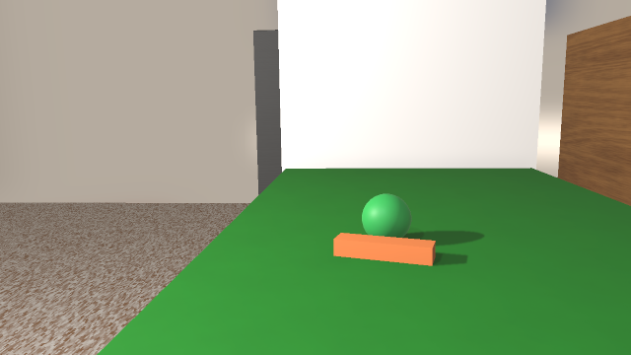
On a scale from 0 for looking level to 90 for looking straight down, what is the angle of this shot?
~9 degrees
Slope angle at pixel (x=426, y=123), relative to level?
~90 degrees
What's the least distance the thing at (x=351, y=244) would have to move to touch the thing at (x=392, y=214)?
~0.015 metres
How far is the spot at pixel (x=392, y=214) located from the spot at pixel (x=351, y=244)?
~0.069 metres
